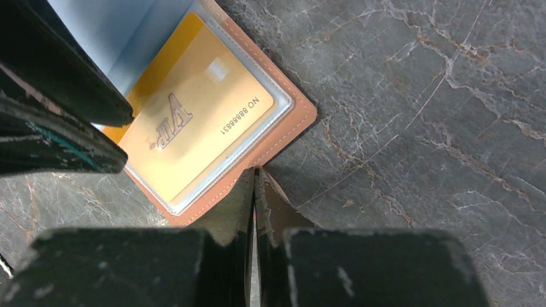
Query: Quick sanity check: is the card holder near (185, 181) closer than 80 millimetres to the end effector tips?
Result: yes
